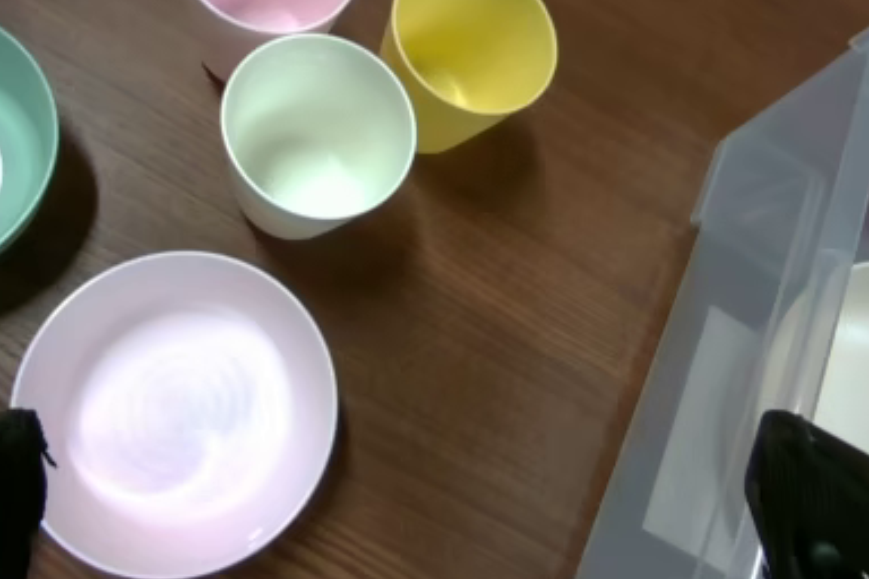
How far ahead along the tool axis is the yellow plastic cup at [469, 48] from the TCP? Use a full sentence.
In the gripper's forward direction, the gap from the tips to the yellow plastic cup at [469, 48] measures 30 centimetres.

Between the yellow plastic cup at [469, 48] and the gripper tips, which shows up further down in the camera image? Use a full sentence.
The gripper tips are further down in the camera image.

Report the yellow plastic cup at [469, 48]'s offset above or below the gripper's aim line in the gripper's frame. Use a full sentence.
In gripper coordinates, the vertical correction needed to align with the yellow plastic cup at [469, 48] is 3 centimetres down.

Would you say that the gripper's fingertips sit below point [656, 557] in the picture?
No.

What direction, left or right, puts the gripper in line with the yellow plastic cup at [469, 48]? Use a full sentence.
The yellow plastic cup at [469, 48] lies to the gripper's right.

